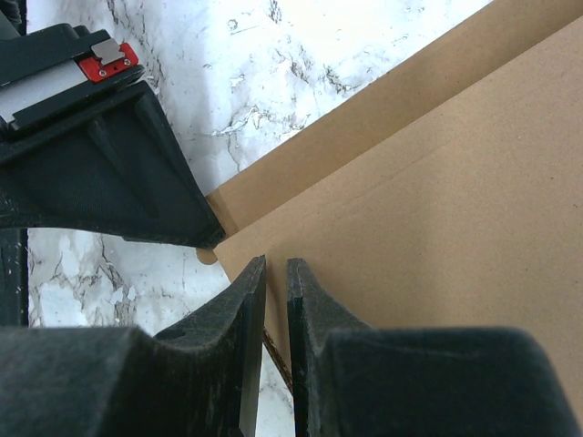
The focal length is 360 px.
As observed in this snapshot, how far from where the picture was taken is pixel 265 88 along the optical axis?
0.187 metres

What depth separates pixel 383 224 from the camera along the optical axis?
0.461 feet

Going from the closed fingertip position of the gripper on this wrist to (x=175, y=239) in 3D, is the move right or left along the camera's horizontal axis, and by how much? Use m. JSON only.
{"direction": "left", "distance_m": 0.047}

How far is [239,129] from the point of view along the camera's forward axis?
0.192 meters

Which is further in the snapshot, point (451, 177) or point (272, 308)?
point (272, 308)

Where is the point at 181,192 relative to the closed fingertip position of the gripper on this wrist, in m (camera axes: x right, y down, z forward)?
(-0.044, -0.031, 0.015)

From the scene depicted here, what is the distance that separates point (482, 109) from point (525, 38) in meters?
0.048

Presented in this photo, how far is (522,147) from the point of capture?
0.126 metres

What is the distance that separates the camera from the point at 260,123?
0.618 ft

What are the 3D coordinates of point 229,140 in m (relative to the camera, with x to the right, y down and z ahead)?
(-0.035, -0.043, 0.194)

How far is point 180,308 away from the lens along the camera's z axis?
20.6 cm

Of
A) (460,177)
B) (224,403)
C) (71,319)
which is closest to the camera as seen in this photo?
(224,403)

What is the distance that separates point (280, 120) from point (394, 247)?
9.0 cm

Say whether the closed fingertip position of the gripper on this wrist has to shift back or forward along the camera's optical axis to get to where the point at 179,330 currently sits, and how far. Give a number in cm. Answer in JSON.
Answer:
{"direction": "back", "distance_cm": 7.4}

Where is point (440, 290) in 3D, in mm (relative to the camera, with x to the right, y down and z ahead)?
(56, 27, 135)

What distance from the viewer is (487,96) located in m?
0.130

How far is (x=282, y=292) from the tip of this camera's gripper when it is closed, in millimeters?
14

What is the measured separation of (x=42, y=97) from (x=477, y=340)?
0.135 metres

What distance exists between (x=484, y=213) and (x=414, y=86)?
6.7 cm

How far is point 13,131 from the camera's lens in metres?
0.110

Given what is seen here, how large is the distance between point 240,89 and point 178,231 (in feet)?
0.273

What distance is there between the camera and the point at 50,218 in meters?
0.125

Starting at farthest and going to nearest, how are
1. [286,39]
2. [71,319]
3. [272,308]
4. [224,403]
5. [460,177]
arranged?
[71,319] → [286,39] → [272,308] → [460,177] → [224,403]

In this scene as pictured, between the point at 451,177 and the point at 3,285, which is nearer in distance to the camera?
the point at 451,177

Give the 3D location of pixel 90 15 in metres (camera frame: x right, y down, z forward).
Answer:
(-0.123, -0.125, 0.215)

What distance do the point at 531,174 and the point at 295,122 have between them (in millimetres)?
107

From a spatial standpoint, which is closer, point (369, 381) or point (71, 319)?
point (369, 381)
